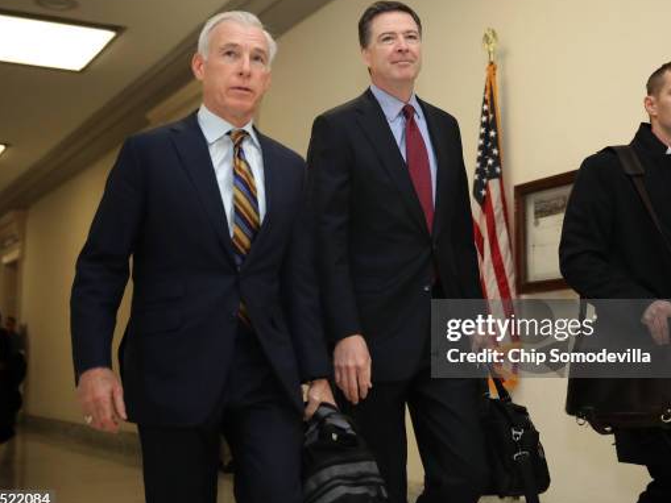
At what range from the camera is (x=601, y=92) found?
5297 mm

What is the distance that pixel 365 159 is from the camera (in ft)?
10.1

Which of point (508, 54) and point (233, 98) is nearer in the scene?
point (233, 98)

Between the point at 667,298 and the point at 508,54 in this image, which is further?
the point at 508,54

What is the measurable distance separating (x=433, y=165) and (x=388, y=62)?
0.36 metres

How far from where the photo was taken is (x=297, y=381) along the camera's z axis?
254cm

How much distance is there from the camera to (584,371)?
10.8 ft

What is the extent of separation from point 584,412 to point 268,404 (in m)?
1.29

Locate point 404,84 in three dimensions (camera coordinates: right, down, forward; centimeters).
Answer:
(22, -54, 318)

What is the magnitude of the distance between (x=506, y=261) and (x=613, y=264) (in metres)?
2.22

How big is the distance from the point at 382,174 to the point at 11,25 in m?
7.04

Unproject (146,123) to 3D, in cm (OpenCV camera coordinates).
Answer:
(-237, -162, 1239)

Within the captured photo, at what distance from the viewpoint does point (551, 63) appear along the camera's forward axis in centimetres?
569

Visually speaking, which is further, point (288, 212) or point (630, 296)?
point (630, 296)

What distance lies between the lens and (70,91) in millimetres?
11438

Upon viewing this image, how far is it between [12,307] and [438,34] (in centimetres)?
1507

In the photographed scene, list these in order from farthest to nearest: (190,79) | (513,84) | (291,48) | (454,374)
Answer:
1. (190,79)
2. (291,48)
3. (513,84)
4. (454,374)

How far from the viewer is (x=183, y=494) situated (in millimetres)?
2423

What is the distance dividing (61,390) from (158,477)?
1400 cm

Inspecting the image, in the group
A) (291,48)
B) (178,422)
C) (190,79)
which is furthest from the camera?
(190,79)

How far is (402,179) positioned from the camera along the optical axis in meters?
3.06

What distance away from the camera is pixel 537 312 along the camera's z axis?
5.61m

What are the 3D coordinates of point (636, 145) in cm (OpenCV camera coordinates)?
(112, -39, 361)
